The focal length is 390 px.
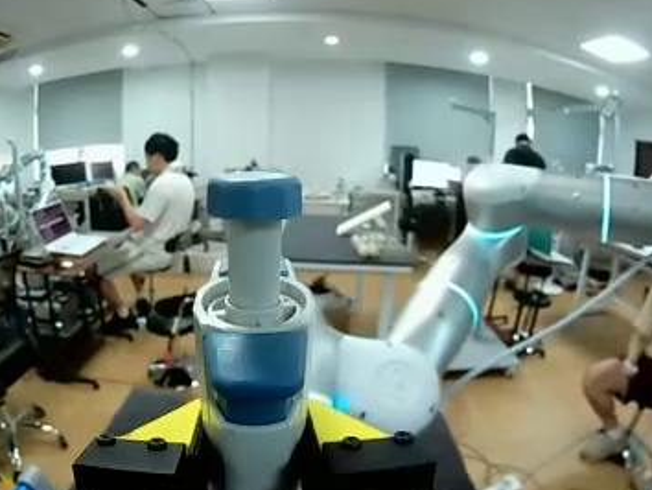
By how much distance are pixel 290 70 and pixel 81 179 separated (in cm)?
340.5

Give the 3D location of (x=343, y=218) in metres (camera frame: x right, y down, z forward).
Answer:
(0.134, -0.199, 2.947)

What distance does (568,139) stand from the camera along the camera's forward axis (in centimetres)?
533.4

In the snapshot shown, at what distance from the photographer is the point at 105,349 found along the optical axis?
7.275 feet

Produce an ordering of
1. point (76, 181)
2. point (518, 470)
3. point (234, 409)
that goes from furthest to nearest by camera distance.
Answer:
point (76, 181) → point (518, 470) → point (234, 409)

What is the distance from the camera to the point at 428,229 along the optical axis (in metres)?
4.882

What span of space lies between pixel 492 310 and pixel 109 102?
18.386 feet

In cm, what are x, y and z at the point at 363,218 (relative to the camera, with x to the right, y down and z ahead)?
(23.2, -16.1, 237.6)

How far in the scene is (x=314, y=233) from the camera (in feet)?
7.981

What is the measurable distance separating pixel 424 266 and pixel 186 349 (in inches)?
115.10

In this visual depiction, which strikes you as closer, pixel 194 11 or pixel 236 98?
pixel 194 11

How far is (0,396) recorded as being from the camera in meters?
1.003

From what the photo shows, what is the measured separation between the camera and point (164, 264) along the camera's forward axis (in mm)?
2460

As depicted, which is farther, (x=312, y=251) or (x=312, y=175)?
(x=312, y=175)

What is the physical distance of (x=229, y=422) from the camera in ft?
0.308

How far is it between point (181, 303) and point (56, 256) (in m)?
0.737

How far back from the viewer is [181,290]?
327.0 centimetres

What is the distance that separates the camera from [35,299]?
205.0 centimetres

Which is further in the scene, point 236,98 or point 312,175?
point 312,175

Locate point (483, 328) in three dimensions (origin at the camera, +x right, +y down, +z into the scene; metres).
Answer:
(1.176, 0.594, 2.675)

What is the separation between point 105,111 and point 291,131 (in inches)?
110.52

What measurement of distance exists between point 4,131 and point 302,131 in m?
4.510

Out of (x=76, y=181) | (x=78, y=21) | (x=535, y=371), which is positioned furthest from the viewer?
(x=76, y=181)
